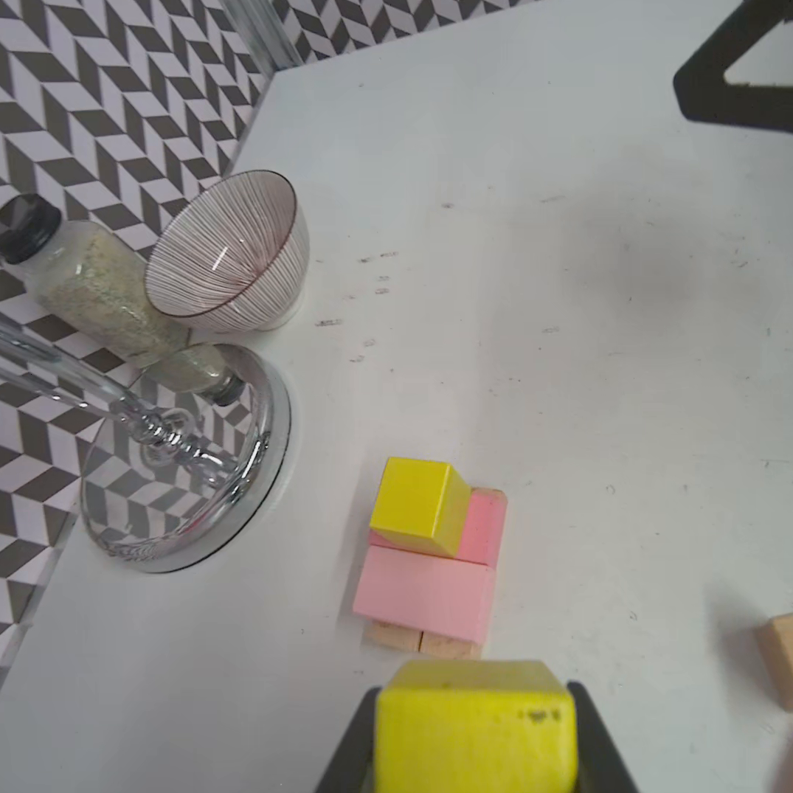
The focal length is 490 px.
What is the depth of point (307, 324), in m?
0.35
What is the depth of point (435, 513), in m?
0.20
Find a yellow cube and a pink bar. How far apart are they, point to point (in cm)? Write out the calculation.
Yellow cube: pixel (476, 724), depth ≈ 7.2 cm
Pink bar: pixel (423, 592), depth ≈ 21.7 cm
Difference across the image ≈ 3.2 cm
Depth difference = 21.7 - 7.2 = 14.5 cm
Straight-line distance = sqrt(difference across the image^2 + depth difference^2) = sqrt(3.2^2 + 14.5^2) = 14.8 cm
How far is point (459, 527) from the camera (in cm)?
21.8
